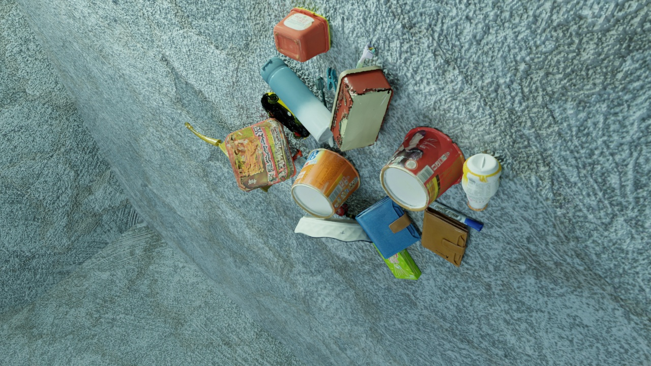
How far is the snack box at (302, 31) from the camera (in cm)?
88.6
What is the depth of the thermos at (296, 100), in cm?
101.8
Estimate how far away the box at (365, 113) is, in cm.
88.8
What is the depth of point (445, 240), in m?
1.01
